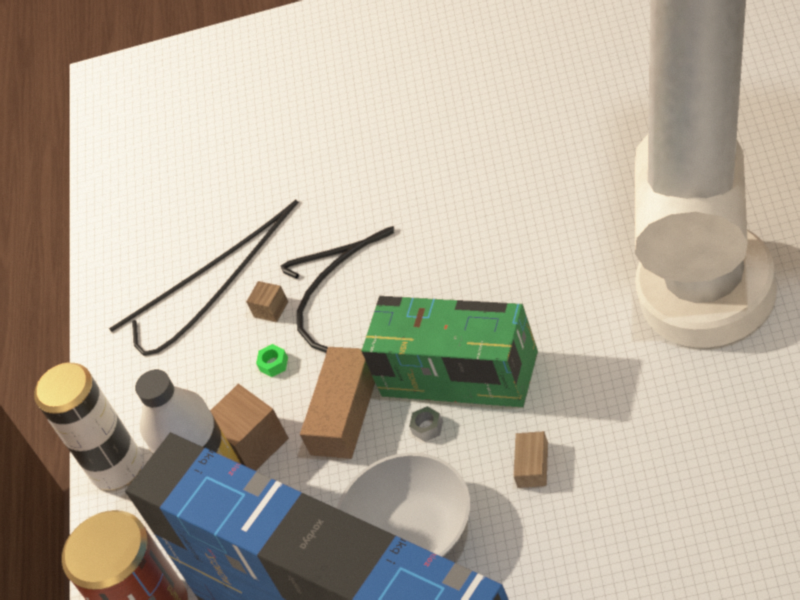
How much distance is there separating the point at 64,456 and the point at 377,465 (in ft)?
4.136

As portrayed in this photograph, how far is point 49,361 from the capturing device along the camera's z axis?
2.890m

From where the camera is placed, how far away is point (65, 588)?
103.12 inches

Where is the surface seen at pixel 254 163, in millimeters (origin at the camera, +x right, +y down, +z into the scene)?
(-149, -140, 1913)

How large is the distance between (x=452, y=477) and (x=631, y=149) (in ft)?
1.332

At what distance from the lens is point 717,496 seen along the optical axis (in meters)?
1.538

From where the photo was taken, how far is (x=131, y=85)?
2.035 metres

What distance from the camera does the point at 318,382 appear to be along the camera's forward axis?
1671 mm

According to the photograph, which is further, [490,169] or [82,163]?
[82,163]

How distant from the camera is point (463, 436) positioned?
5.376 ft

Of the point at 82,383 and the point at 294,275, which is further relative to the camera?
the point at 294,275

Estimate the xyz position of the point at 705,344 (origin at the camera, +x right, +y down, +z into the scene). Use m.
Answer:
(0.266, 0.039, 1.624)

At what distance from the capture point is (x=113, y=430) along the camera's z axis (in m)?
1.649

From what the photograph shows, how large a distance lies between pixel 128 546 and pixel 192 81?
0.660 metres

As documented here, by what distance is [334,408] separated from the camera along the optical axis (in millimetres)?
1648

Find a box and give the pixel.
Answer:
(338, 404)

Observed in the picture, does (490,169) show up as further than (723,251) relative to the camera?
Yes

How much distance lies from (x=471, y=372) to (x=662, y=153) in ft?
0.872
